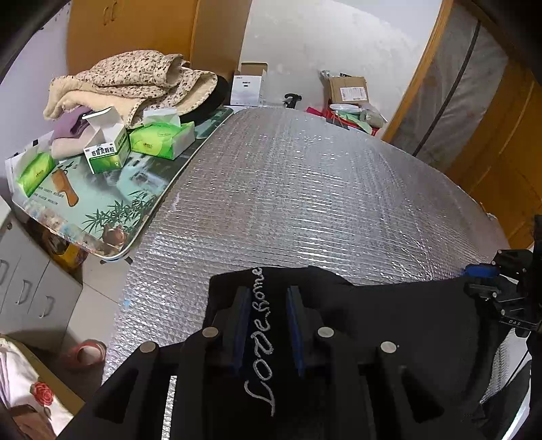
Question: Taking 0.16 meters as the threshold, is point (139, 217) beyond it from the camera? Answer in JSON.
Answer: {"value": true}

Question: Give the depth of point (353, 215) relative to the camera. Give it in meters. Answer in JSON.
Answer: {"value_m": 0.20}

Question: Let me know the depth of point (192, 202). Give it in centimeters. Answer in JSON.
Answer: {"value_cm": 18}

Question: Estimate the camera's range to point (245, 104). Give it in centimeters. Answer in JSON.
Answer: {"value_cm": 94}

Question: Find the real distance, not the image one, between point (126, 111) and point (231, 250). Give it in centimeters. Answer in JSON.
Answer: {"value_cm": 43}

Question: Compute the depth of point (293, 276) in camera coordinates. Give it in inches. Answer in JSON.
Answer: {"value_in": 5}

